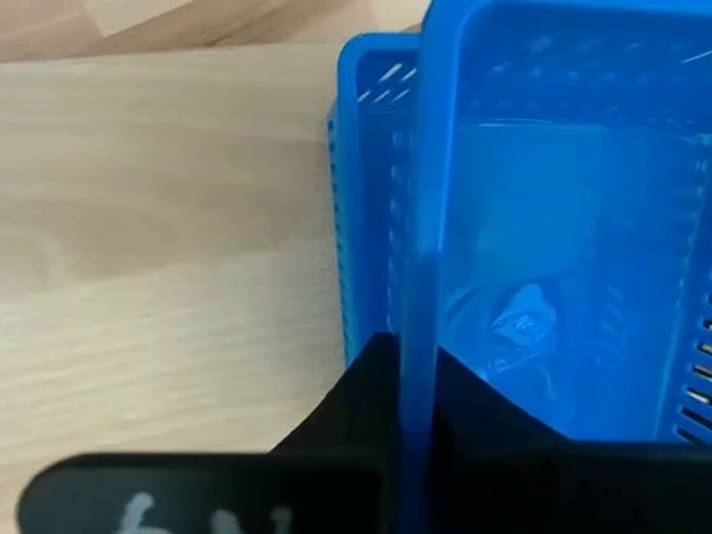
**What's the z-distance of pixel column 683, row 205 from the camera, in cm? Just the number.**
19.6

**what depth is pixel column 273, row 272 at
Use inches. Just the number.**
7.5

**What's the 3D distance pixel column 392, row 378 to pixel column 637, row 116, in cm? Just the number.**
15.2

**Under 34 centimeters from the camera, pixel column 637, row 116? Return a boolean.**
True

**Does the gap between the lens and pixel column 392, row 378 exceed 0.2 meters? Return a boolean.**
False

